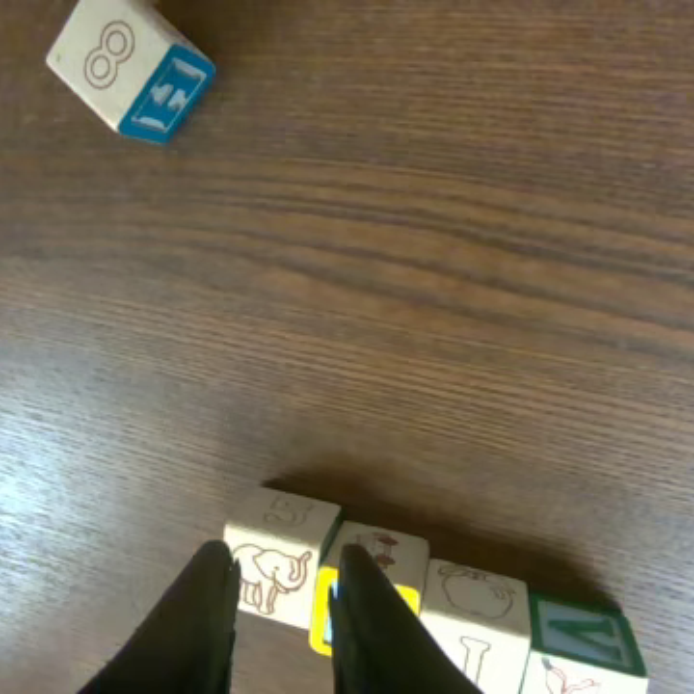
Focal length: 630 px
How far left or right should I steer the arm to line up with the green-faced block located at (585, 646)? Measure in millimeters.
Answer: 83 millimeters right
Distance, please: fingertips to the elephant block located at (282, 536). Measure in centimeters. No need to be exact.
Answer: about 9 centimeters
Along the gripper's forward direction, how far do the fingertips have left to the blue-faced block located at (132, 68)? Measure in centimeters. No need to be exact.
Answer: about 12 centimeters
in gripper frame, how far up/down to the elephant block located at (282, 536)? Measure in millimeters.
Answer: 58 millimeters down
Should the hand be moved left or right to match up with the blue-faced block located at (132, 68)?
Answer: left
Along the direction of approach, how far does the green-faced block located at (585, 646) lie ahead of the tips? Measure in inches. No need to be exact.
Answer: about 2 inches
